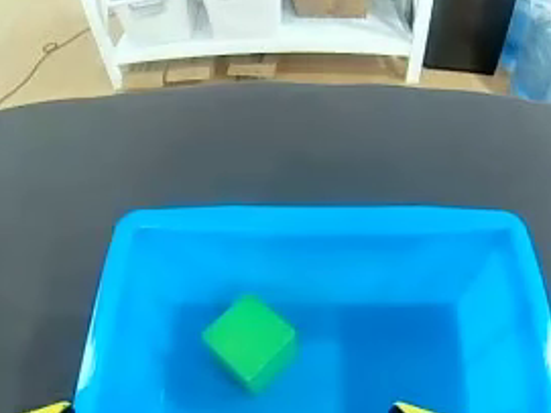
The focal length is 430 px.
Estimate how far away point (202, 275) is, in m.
0.194
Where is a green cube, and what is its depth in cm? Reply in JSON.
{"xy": [249, 336], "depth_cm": 18.4}
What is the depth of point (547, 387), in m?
0.121
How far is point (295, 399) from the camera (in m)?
0.191
